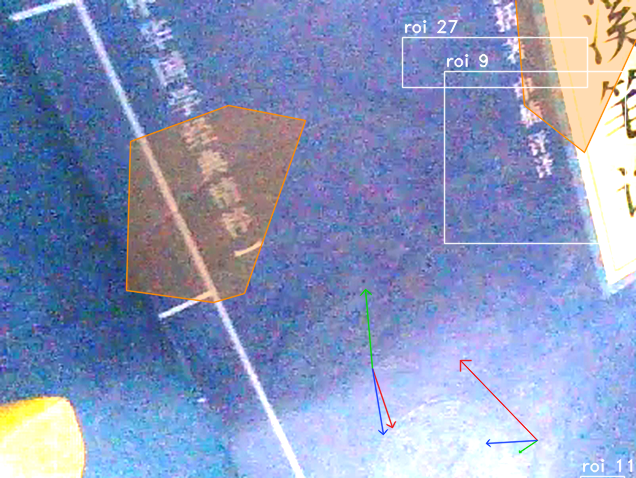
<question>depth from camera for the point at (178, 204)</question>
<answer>9.7 centimeters</answer>
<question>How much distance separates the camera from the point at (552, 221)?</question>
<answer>12.0 centimeters</answer>
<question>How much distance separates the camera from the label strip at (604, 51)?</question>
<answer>11.4 centimeters</answer>
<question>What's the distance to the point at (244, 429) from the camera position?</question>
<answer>11.1 centimeters</answer>
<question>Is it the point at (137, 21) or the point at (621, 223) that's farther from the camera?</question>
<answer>the point at (621, 223)</answer>
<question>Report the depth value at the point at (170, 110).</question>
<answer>9.3 centimeters</answer>
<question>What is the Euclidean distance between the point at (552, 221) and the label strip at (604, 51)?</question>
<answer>3.5 centimeters</answer>
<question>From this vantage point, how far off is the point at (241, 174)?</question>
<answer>9.9 centimeters</answer>
